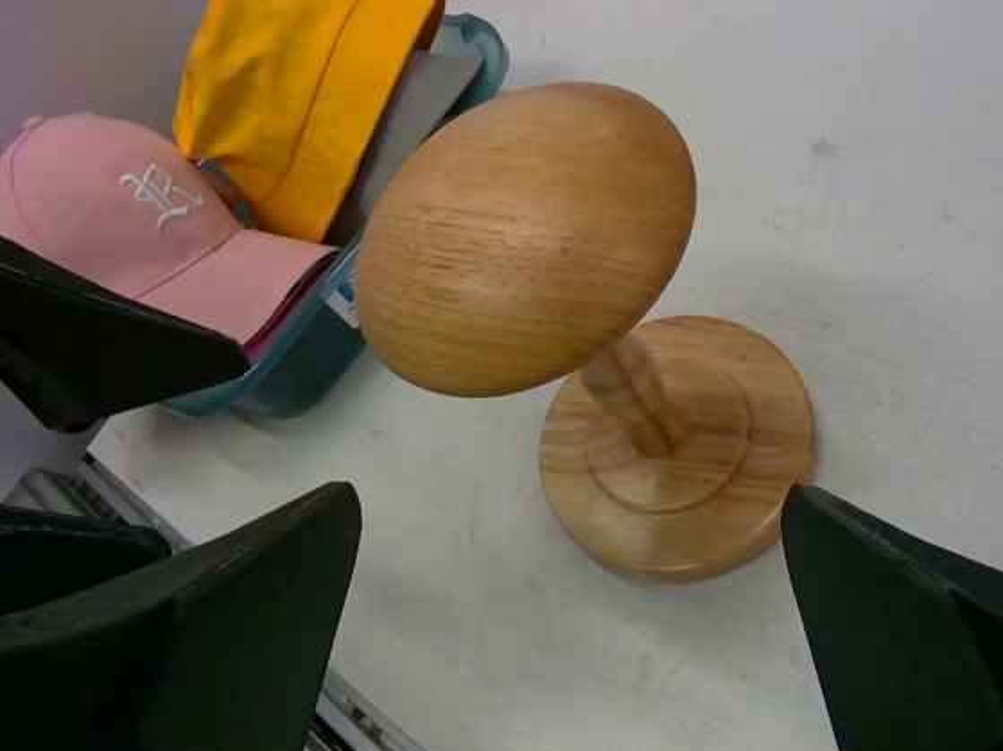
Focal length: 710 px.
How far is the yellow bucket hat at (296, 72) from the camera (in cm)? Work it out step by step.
Physical span: about 12.7 cm
Opposite edges: (203, 21), (379, 118)
Apparent span = sqrt((379 - 203)^2 + (118 - 21)^2) = 201 px
Depth = focal length * physical span / apparent span = 710 * 12.7 / 201 = 44.9 cm
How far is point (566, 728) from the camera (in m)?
0.36
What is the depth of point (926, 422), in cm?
35.9
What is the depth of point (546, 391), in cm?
45.6
